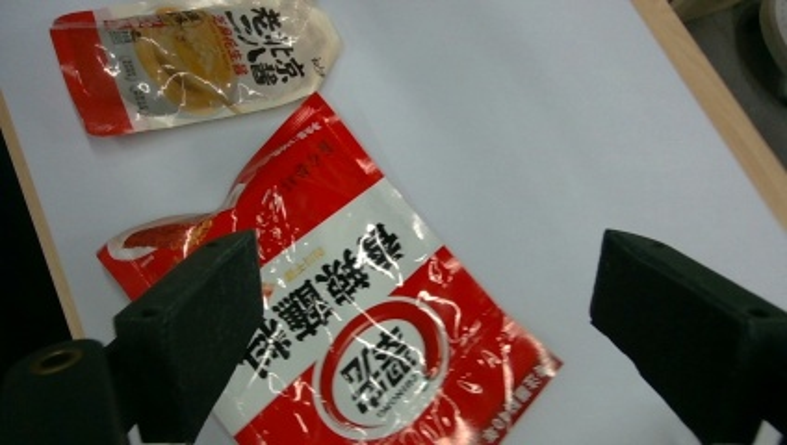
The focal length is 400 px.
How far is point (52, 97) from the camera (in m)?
0.227
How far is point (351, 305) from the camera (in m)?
0.230
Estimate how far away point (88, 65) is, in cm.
21.9
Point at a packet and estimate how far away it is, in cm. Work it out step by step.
Location: (392, 360)
Endpoints: (219, 418), (428, 229)
Apparent size = sqrt((428 - 219)**2 + (418 - 229)**2) = 282 px
Physical size ~ 15.4 cm
Depth = focal length * physical size / apparent size = 400 * 15.4 / 282 = 21.8 cm
